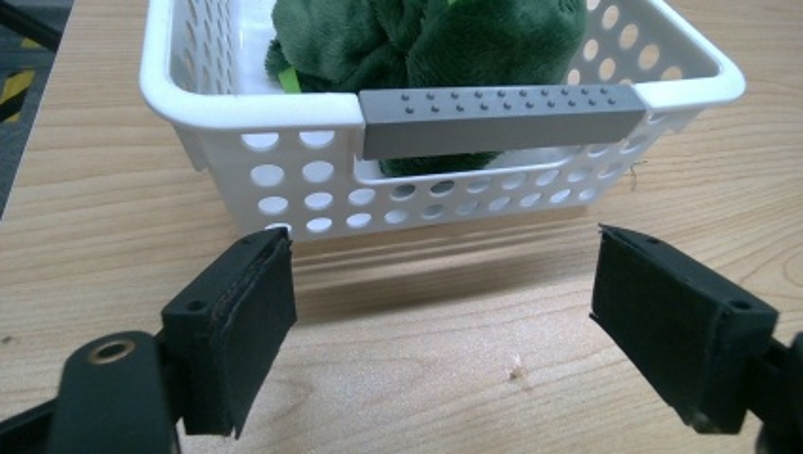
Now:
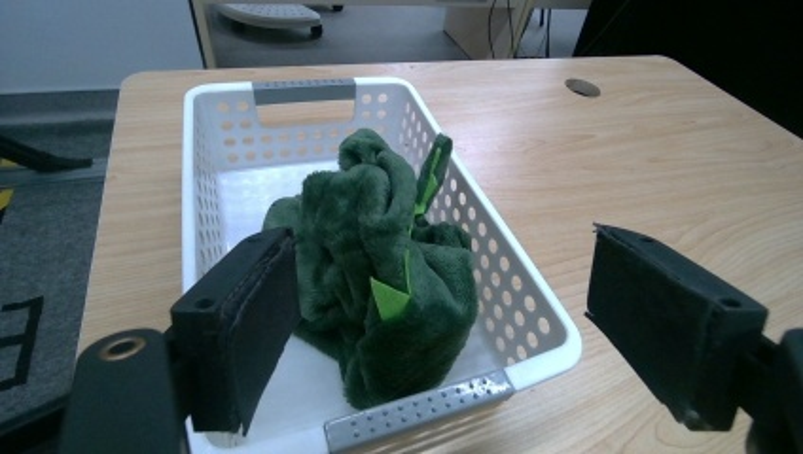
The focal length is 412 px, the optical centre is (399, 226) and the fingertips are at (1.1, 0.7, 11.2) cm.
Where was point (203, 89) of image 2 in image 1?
out of view
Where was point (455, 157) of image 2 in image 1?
out of view
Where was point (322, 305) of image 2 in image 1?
[357, 49]
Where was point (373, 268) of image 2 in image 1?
out of view
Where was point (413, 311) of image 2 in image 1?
out of view
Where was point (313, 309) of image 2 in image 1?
[343, 56]
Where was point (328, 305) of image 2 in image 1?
[365, 49]
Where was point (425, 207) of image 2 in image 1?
out of view
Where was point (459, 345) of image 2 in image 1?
[555, 71]
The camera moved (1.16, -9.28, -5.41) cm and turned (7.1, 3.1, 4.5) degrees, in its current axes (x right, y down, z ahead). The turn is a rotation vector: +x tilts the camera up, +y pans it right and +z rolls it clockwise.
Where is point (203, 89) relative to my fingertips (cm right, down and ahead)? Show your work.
In image 1: out of view, so can't triangulate
Depth by eye ≈ 29.1 cm
Right of the camera ≈ -14.0 cm
Down from the camera ≈ -9.7 cm
From the fingertips = (right, down, depth) - fingertips = (-14.0, -9.7, 29.1) - (1.1, 0.7, 11.2) = (-15.1, -10.4, 17.9) cm
Between the fingers? no
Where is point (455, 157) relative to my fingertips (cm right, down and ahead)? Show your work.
In image 1: out of view, so can't triangulate
Depth by eye ≈ 27.8 cm
Right of the camera = (x - centre x) * depth / focal length = (455 - 399) * 27.8 / 412 = 3.8 cm
Down from the camera = (y - centre y) * depth / focal length = (157 - 226) * 27.8 / 412 = -4.7 cm
From the fingertips = (right, down, depth) - fingertips = (3.8, -4.7, 27.8) - (1.1, 0.7, 11.2) = (2.7, -5.4, 16.6) cm
Between the fingers? no
